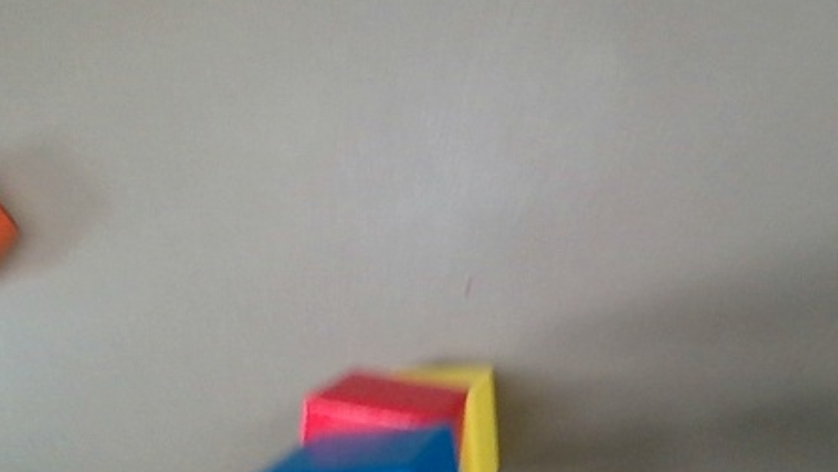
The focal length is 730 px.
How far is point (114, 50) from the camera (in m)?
0.359
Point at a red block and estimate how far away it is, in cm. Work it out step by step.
Position in the image: (363, 403)
Opposite edges: (304, 405), (462, 415)
Apparent size = sqrt((462 - 304)^2 + (415 - 405)^2) = 158 px
Real size ≈ 5.7 cm
Distance from the camera = focal length * real size / apparent size = 730 * 5.7 / 158 = 26.3 cm
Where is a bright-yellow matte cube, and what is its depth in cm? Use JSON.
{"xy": [476, 378], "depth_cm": 30.9}
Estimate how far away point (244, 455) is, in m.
0.362
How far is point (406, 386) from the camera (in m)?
0.297
